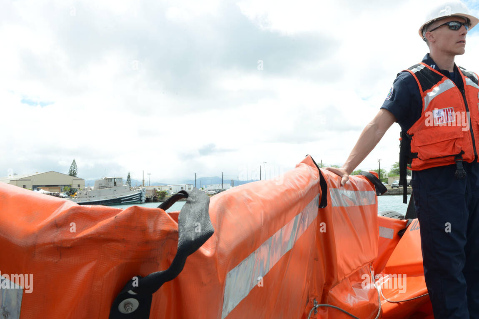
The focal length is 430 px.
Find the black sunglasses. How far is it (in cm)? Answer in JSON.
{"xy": [454, 25], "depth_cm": 233.6}
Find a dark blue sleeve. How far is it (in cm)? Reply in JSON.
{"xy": [404, 100], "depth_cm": 232.6}
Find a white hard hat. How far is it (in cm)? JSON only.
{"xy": [448, 11], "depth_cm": 230.7}
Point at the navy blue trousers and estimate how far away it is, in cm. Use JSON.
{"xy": [455, 252], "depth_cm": 218.8}
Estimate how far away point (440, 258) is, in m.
2.197
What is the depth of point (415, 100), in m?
2.333
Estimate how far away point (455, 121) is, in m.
2.258
